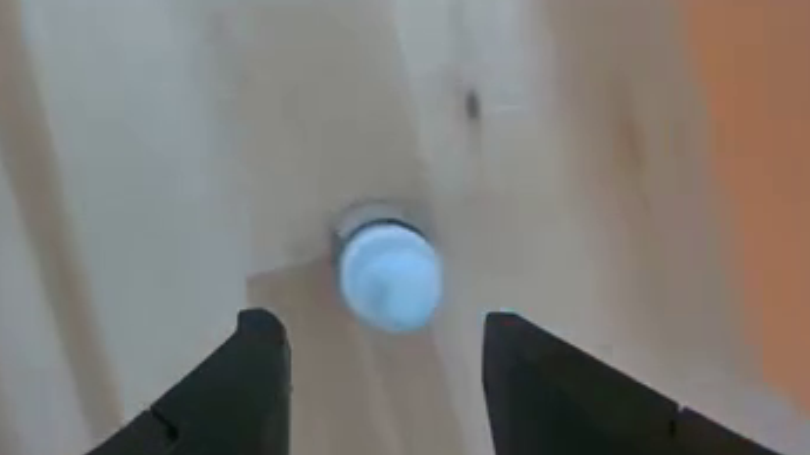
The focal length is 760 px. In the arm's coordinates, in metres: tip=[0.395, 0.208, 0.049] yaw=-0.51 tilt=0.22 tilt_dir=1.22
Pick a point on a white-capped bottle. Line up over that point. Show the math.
White-capped bottle: pixel (388, 277)
Where the gripper would land: (381, 298)
Offset right in the picture ≈ 0.001 m
Offset up in the picture ≈ 0.004 m
Picture right, in the arm's axes = (cos(yaw), sin(yaw)) = (cos(-0.51), sin(-0.51)) = (0.873, -0.488)
Picture up, in the arm's axes = (-sin(yaw), cos(yaw)) = (0.488, 0.873)
Move = offset right × picture right + offset up × picture up = 0.001 × (0.873, -0.488) + 0.004 × (0.488, 0.873) = (0.003, 0.003) m
New position = tip + move = (0.395, 0.208) + (0.003, 0.003) = (0.398, 0.211) m
Length of the move = √(0.003² + 0.003²) = 0.004 m
Already lined up (within 0.02 m)? 0.004 < 0.02, so yes
